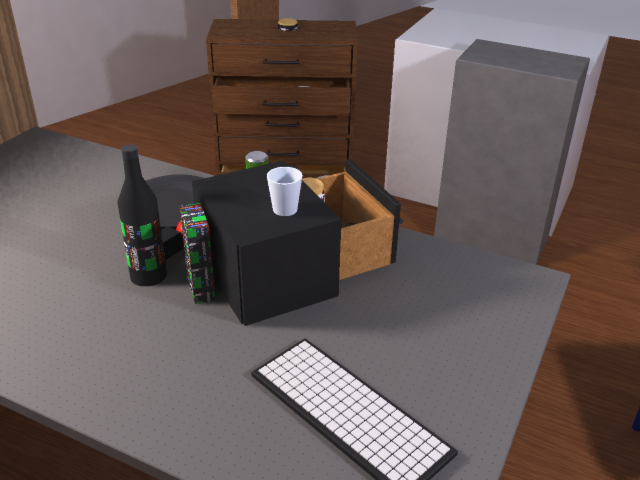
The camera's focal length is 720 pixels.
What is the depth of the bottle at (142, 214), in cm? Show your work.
Real size ≈ 7.2 cm
Edge pixels: (120, 218), (158, 212)
Size in pixels = √((158 − 120)² + (218 − 212)²) = 38 px
Depth = focal length × real size / size in pixels = 720 × 7.2 / 38 = 136.4 cm
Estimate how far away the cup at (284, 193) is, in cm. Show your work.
Real size ≈ 9.3 cm
Edge pixels: (284, 167), (284, 215)
Size in pixels = 215 − 167 = 48 px
Depth = focal length × real size / size in pixels = 720 × 9.3 / 48 = 139.5 cm
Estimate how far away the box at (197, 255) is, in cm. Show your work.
Real size ≈ 19.5 cm
Edge pixels: (192, 204), (203, 301)
Size in pixels = √((203 − 192)² + (301 − 204)²) = 98 px
Depth = focal length × real size / size in pixels = 720 × 19.5 / 98 = 143.3 cm
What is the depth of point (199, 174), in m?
1.885
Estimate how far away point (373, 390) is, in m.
1.249
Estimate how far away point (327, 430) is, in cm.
117.5
